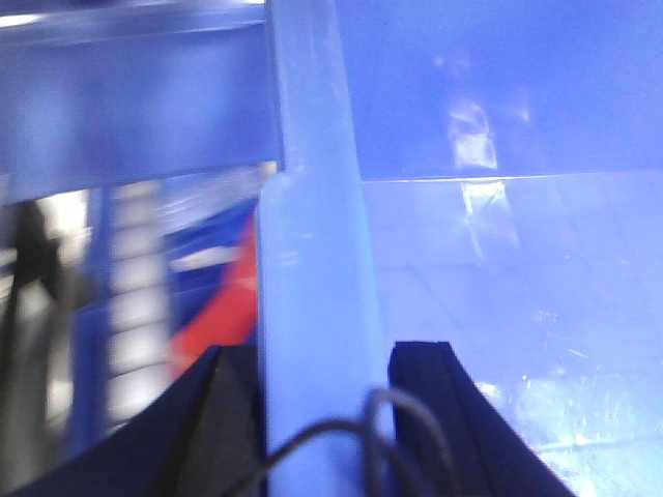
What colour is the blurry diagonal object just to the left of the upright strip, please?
The blurry diagonal object is red.

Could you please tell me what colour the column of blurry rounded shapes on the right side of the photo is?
The column of blurry rounded shapes is on the left side of the photo, not the right, and it is whitish.

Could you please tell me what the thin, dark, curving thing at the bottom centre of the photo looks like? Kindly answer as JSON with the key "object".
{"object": "wire or cable"}

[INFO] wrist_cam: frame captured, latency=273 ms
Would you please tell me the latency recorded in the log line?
The recorded latency is 273 ms.

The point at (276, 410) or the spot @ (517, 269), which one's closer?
The point at (276, 410)

